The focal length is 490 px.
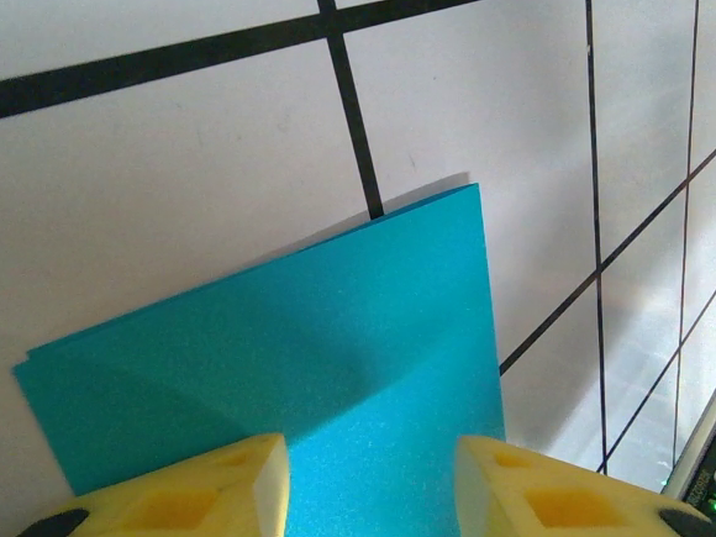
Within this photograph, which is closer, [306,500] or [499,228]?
[306,500]

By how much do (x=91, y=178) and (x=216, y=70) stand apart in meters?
0.025

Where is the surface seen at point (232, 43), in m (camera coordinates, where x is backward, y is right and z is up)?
(-0.076, -0.019, 0.035)

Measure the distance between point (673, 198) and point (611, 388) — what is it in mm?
94

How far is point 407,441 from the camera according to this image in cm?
11.9

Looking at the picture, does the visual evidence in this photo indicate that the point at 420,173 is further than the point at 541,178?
No

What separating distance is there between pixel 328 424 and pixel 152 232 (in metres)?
0.053

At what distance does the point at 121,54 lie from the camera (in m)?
0.066

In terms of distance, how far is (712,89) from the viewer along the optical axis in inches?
9.47

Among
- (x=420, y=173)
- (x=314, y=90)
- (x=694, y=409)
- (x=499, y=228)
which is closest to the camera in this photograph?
(x=314, y=90)

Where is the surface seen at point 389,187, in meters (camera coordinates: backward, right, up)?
(-0.103, 0.007, 0.017)

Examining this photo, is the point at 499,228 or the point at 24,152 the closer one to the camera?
the point at 24,152

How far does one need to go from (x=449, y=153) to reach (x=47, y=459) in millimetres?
97

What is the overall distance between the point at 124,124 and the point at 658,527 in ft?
0.287

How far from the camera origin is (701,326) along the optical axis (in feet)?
1.004

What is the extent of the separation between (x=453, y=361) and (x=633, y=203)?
0.402ft

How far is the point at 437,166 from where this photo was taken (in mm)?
112

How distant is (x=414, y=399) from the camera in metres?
0.118

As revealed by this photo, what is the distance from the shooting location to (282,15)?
0.265ft

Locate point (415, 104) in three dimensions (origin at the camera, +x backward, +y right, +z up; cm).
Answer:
(-10.5, 1.2, 3.5)

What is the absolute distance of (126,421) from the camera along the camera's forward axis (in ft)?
0.240

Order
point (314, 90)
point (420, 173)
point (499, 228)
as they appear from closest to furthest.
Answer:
point (314, 90), point (420, 173), point (499, 228)

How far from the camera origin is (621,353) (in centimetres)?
21.5
